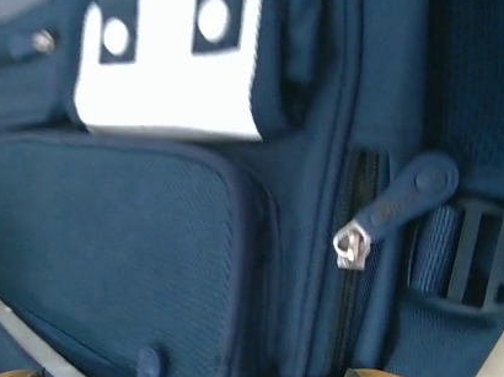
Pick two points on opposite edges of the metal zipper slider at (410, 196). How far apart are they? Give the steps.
Real size ≈ 4.3 cm
Edges: (337, 261), (451, 161)
Size in pixels = √((451 − 337)² + (261 − 161)²) = 152 px
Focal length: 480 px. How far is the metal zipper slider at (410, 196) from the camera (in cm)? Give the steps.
Depth = focal length × real size / size in pixels = 480 × 4.3 / 152 = 13.6 cm
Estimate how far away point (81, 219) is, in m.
0.24
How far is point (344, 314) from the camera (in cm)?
15.3
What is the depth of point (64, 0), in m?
0.24
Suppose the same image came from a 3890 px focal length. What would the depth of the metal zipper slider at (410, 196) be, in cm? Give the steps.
Depth = focal length × real size / size in pixels = 3890 × 4.3 / 152 = 110.0 cm
